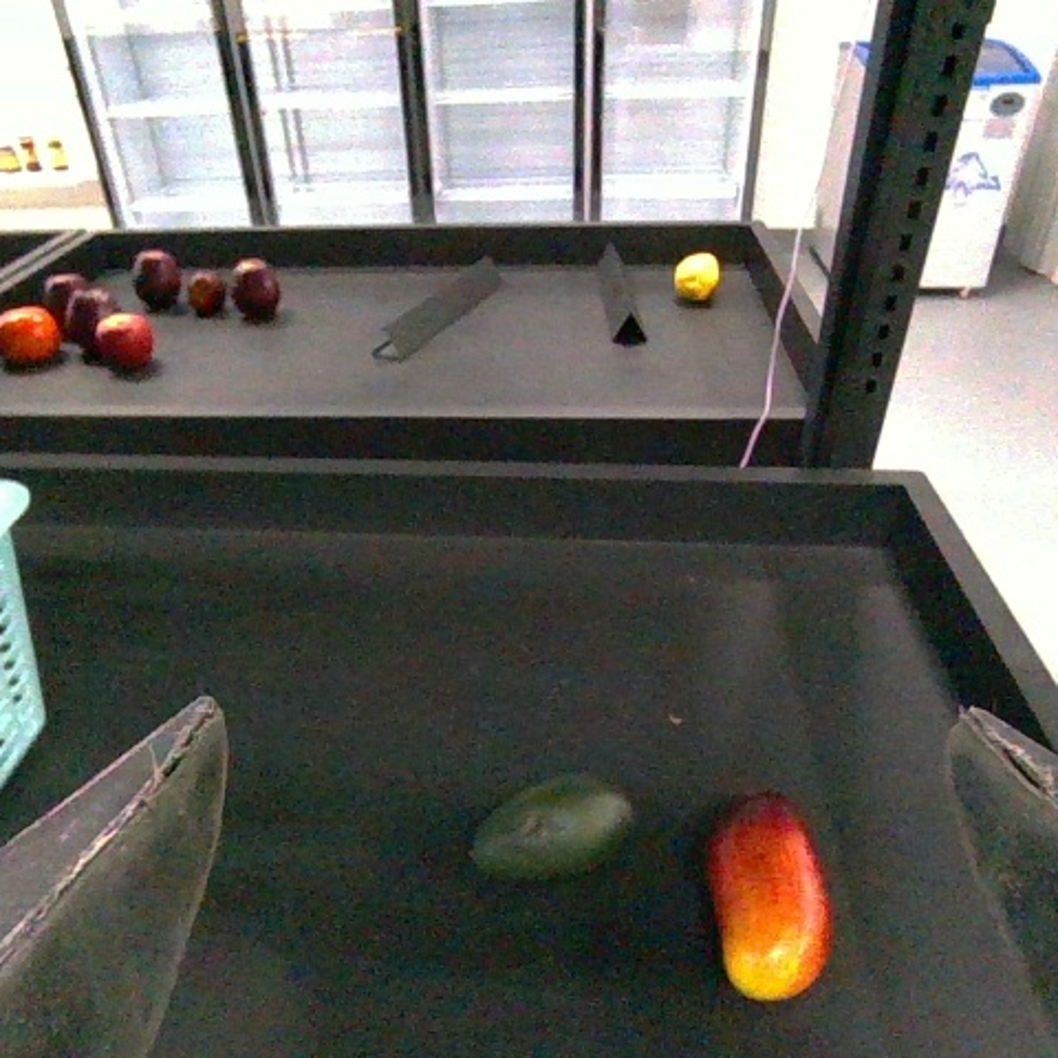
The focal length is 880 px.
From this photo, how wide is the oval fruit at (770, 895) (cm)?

6.3

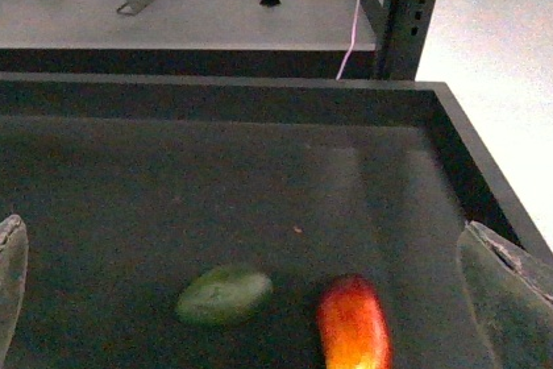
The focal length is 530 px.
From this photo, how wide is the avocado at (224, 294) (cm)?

5.4

